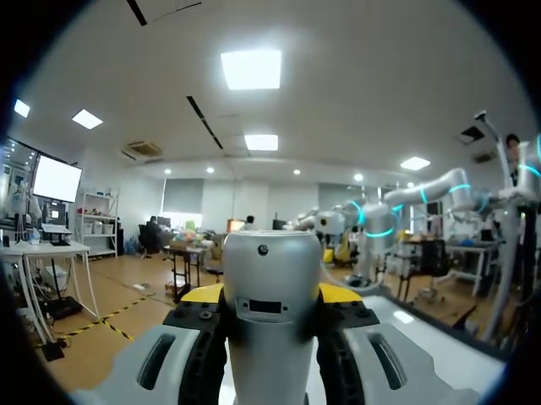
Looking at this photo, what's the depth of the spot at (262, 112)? Somewhere near 2326 mm.
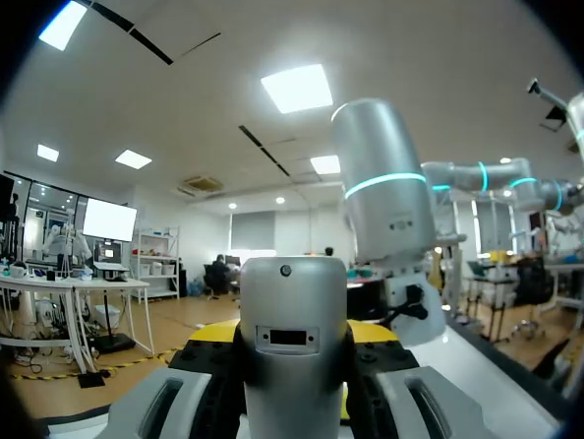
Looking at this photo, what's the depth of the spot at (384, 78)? Somewhere near 1566 mm.
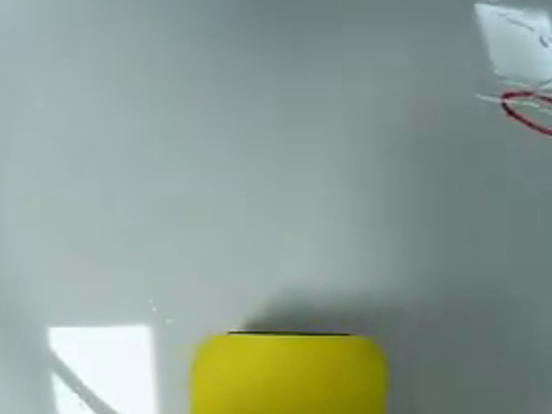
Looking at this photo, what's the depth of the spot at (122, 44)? Somewhere near 164 mm.
